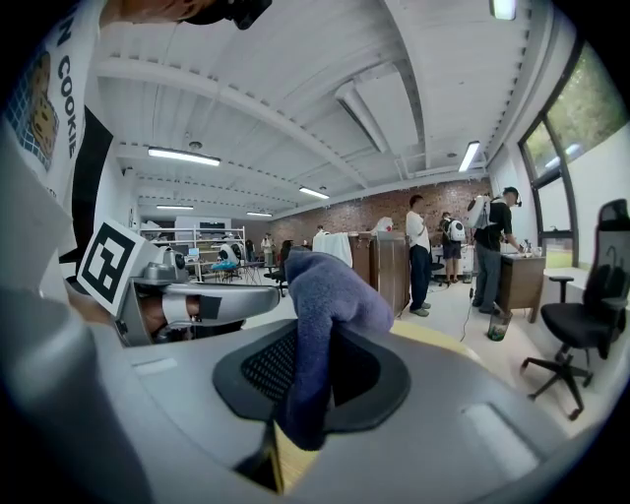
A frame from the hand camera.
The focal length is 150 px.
Input: Give an estimate of the distance between point <208, 211> and point <441, 215>. (in feet)
Output: 23.2 ft
Input: Does point <195, 260> appear deeper in the image than point <348, 139>?
Output: Yes
Input: Point to any cloth, then give the depth in feet. If it isn't there, say "unknown".
Output: <313, 324>, 0.3 ft
